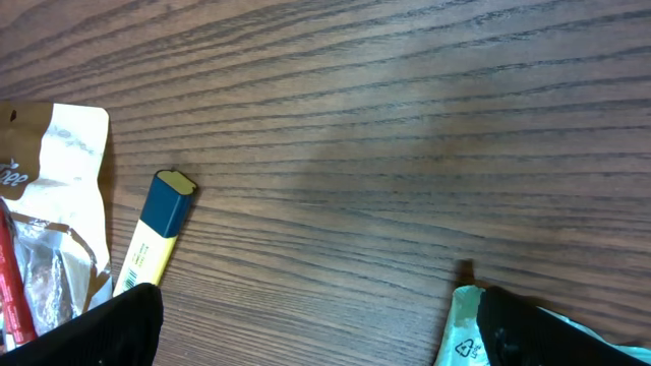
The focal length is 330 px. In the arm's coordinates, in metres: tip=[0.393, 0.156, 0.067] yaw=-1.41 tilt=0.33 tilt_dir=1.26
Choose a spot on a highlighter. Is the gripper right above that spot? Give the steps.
Highlighter: at (173, 188)
Spot straight below the gripper: (367, 212)
Gap right in the picture ≈ -0.106 m
Gap up in the picture ≈ 0.006 m
Picture right, in the arm's axes = (cos(yaw), sin(yaw)) = (cos(-1.41), sin(-1.41)) = (0.160, -0.987)
Picture up, in the arm's axes = (-sin(yaw), cos(yaw)) = (0.987, 0.160)
Move = gap right · picture right + gap up · picture up = -0.106 · (0.160, -0.987) + 0.006 · (0.987, 0.160) = (-0.011, 0.106) m
Goal = tip + move = (0.393, 0.156) + (-0.011, 0.106) = (0.382, 0.262) m
Length of the move = √((-0.011)² + 0.106²) = 0.107 m
Lined up (within 0.02 m)? 0.107 ≥ 0.02, so no
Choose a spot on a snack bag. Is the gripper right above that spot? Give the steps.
Snack bag: at (53, 133)
Spot straight below the gripper: (367, 212)
Gap right in the picture ≈ -0.200 m
Gap up in the picture ≈ 0.031 m
Picture right, in the arm's axes = (cos(yaw), sin(yaw)) = (cos(-1.41), sin(-1.41)) = (0.160, -0.987)
Picture up, in the arm's axes = (-sin(yaw), cos(yaw)) = (0.987, 0.160)
Move = gap right · picture right + gap up · picture up = -0.200 · (0.160, -0.987) + 0.031 · (0.987, 0.160) = (-0.001, 0.202) m
Goal = tip + move = (0.393, 0.156) + (-0.001, 0.202) = (0.392, 0.358) m
Length of the move = √((-0.001)² + 0.202²) = 0.202 m
Lined up (within 0.02 m)? 0.202 ≥ 0.02, so no
